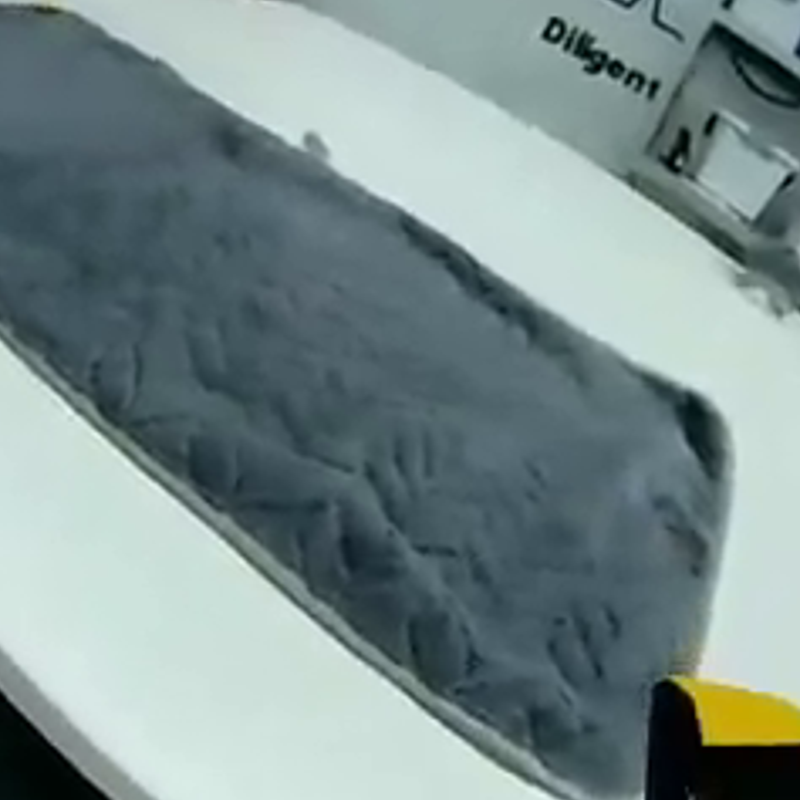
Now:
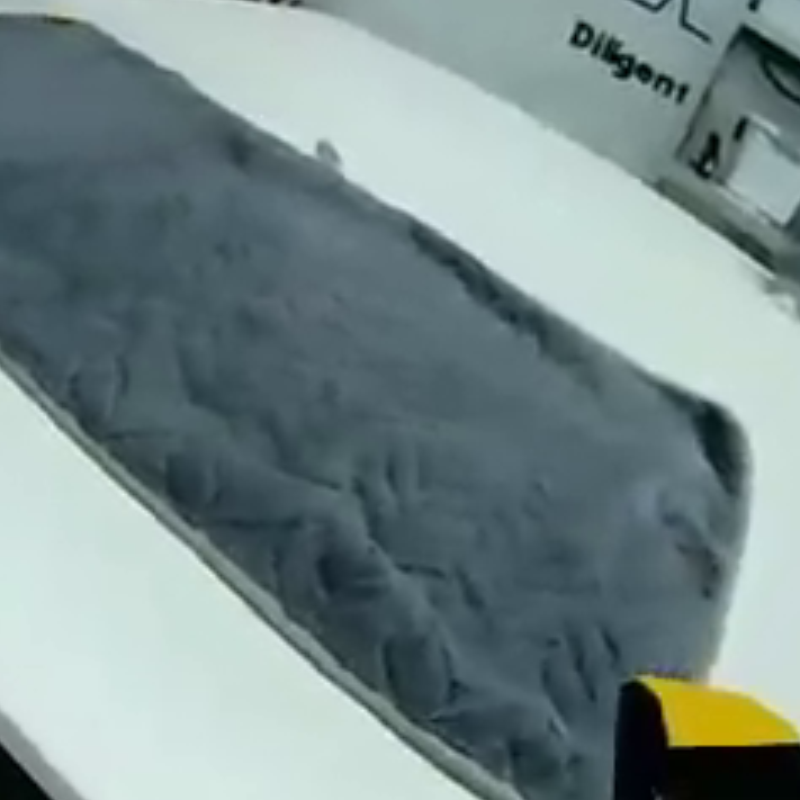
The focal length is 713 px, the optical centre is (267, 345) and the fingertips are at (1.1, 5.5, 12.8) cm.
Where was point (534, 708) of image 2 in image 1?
[544, 680]
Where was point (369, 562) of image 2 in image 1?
[388, 543]
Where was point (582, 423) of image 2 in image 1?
[573, 412]
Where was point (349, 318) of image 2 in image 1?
[348, 309]
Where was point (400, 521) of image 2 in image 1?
[411, 505]
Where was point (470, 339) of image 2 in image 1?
[463, 330]
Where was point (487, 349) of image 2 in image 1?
[480, 340]
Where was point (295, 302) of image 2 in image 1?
[296, 292]
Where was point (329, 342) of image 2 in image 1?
[331, 332]
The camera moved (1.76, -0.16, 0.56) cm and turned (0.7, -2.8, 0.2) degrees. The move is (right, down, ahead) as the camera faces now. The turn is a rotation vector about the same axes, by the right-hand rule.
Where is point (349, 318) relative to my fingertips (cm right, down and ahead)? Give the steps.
Match in image 1: (348, 309)
Lens distortion: small
With the camera's turn undone = (348, 309) rotated by (-0.7, 2.8, -0.2) degrees = (383, 317)
Parallax in x = 383 - 349 = 34 px
Pixels from centre = 383 - 267 = 116 px
Depth = (focal length · move right - pixels from centre · move ahead) / parallax = (713 · 1.76 - 116 · 0.56) / 34 = (1254.88 - 64.96) / 34 = 1189.92 / 34 = 35.0 cm
Right of the camera = (x - centre x) · depth / focal length = (349 - 267) · 35.0 / 713 = 4.0 cm
Down from the camera = (y - centre y) · depth / focal length = (318 - 345) · 35.0 / 713 = -1.3 cm
From the fingertips = (right, down, depth) - fingertips = (4.0, -1.3, 35.0) - (1.1, 5.5, 12.8) = (2.9, -6.8, 22.2) cm
Is that point where the fingertips would close? no
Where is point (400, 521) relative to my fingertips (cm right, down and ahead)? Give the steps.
Match in image 1: (411, 505)
Lens distortion: small
With the camera's turn undone = (411, 505) rotated by (-0.7, 2.8, -0.2) degrees = (449, 515)
Parallax in x = 449 - 400 = 49 px
Pixels from centre = 449 - 267 = 182 px
Depth = (focal length · move right - pixels from centre · move ahead) / parallax = (713 · 1.76 - 182 · 0.56) / 49 = (1254.88 - 101.92) / 49 = 1152.96 / 49 = 23.5 cm
Right of the camera ≈ 4.5 cm
Down from the camera ≈ 6.0 cm
From the fingertips = (right, down, depth) - fingertips = (4.5, 6.0, 23.5) - (1.1, 5.5, 12.8) = (3.4, 0.5, 10.7) cm
Is that point where the fingertips would close? no
